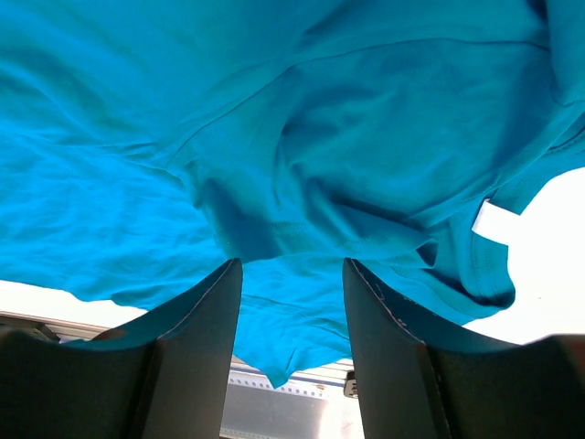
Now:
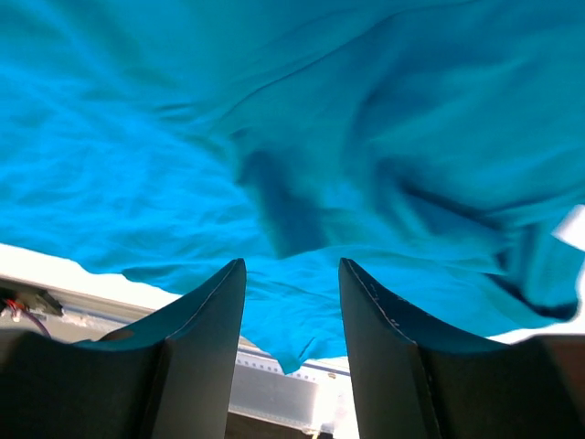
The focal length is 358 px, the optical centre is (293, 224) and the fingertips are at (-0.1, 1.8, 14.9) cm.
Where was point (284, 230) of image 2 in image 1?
[237, 243]
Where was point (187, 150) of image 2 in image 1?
[154, 181]
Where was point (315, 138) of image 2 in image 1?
[252, 163]
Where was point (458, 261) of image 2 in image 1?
[392, 259]
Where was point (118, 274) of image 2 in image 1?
[107, 300]
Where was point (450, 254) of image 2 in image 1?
[381, 253]
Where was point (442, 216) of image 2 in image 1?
[370, 220]
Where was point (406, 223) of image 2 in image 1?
[339, 229]
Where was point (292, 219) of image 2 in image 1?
[245, 233]
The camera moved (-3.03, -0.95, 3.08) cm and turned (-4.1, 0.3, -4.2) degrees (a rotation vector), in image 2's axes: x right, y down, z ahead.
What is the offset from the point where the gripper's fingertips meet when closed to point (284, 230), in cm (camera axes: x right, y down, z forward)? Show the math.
In image 1: (237, 243)
Lens distortion: small
Without the rotation = (237, 243) rotated by (4.1, -0.3, 4.2) degrees = (235, 213)
Disparity in x = 235 - 284 = -49 px
Pixels from centre = 235 - 293 = -58 px
Depth = (focal length * move right - pixels from centre * move ahead) / disparity = (358 * (-3.03) - (-58) * 3.08) / (-49) = (-1084.74 - (-178.64)) / (-49) = -906.1 / (-49) = 18.5 cm
Right of the camera = (x - centre x) * depth / focal length = (284 - 293) * 18.5 / 358 = -0.5 cm
Down from the camera = (y - centre y) * depth / focal length = (230 - 224) * 18.5 / 358 = 0.3 cm
From the fingertips = (right, down, depth) - fingertips = (-0.5, 0.3, 18.5) - (-0.1, 1.8, 14.9) = (-0.4, -1.5, 3.6) cm
Between the fingers? no
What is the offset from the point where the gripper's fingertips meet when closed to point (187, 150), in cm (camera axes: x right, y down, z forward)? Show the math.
In image 1: (154, 181)
Lens distortion: small
Without the rotation = (154, 181) rotated by (4.1, -0.3, 4.2) degrees = (155, 144)
Disparity in x = 155 - 187 = -32 px
Pixels from centre = 155 - 293 = -138 px
Depth = (focal length * move right - pixels from centre * move ahead) / disparity = (358 * (-3.03) - (-138) * 3.08) / (-32) = (-1084.74 - (-425.04)) / (-32) = -659.7 / (-32) = 20.6 cm
Right of the camera = (x - centre x) * depth / focal length = (187 - 293) * 20.6 / 358 = -6.1 cm
Down from the camera = (y - centre y) * depth / focal length = (150 - 224) * 20.6 / 358 = -4.3 cm
From the fingertips = (right, down, depth) - fingertips = (-6.1, -4.3, 20.6) - (-0.1, 1.8, 14.9) = (-6.0, -6.1, 5.7) cm
Between the fingers? no
